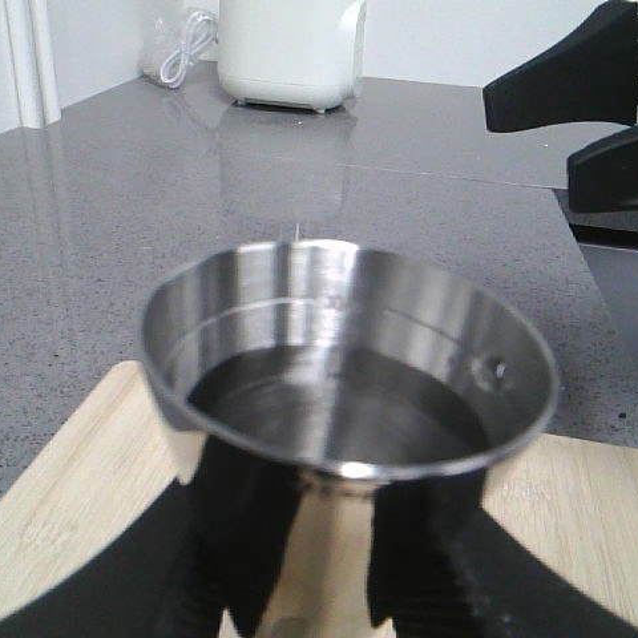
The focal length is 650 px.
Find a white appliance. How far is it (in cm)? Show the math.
Position in the image: (289, 45)
Edges: (217, 57), (362, 57)
Size in the image = 362 - 217 = 145 px
Actual size: about 21.2 cm
Distance = focal length * actual size / size in the image = 650 * 21.2 / 145 = 95.0 cm
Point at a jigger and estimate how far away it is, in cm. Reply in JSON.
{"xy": [347, 374], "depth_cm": 10.2}
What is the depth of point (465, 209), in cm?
65.5
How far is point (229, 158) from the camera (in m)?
0.744
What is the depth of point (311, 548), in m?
0.065
